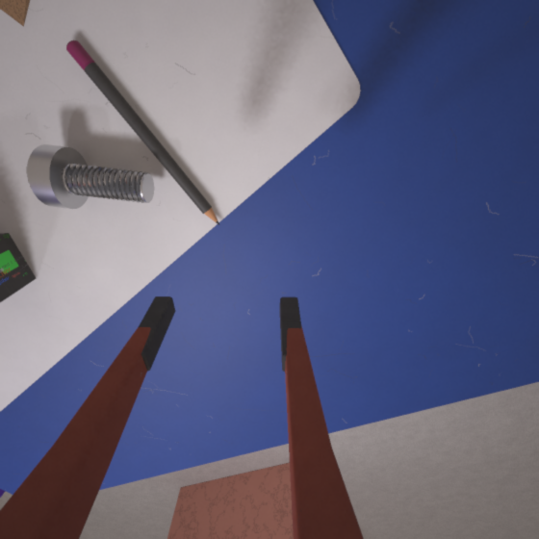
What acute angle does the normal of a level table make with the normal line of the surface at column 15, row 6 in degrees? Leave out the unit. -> 12
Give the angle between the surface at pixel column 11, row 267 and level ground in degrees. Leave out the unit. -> 90
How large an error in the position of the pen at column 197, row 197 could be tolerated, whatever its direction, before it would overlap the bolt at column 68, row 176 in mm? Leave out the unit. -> 10
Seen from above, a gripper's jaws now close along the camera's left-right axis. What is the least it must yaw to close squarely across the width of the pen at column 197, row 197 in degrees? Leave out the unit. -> 37
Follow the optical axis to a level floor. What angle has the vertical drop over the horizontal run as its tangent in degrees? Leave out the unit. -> 61
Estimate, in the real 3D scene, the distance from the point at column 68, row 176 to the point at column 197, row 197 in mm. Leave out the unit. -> 77
